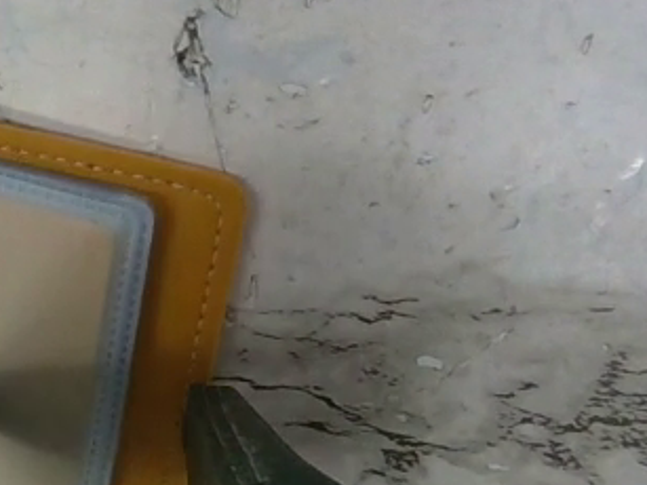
Prompt: What distance separates point x=544, y=382 from the camera?
Response: Point x=544, y=382 sits about 14 centimetres away.

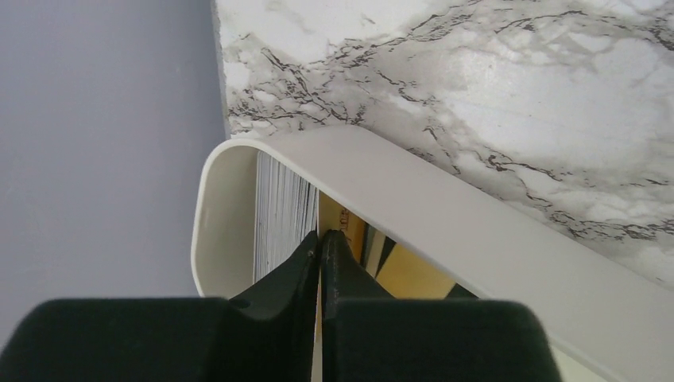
Prompt: What distance separates point x=29, y=86 from the camera?
Response: Point x=29, y=86 sits about 18 centimetres away.

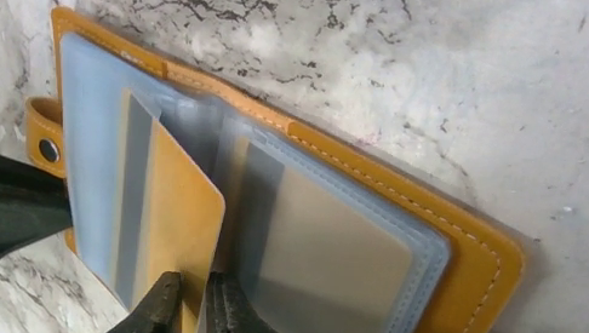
Prompt: What distance separates point x=531, y=133 from the camera?
Response: Point x=531, y=133 sits about 10 centimetres away.

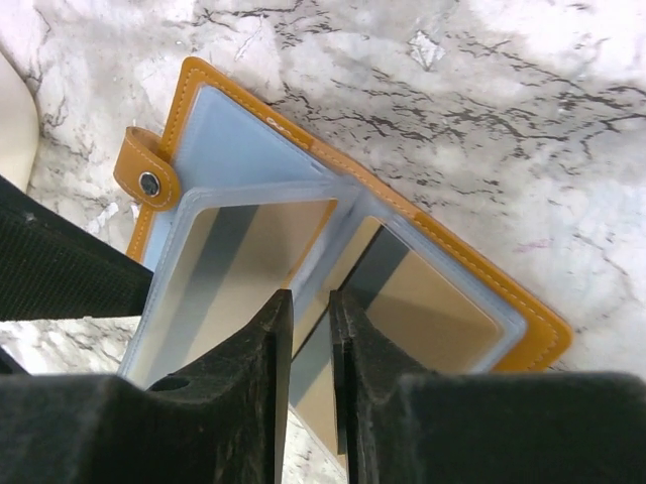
Prompt: What distance separates point x=633, y=24 from the camera?
Response: Point x=633, y=24 sits about 10 centimetres away.

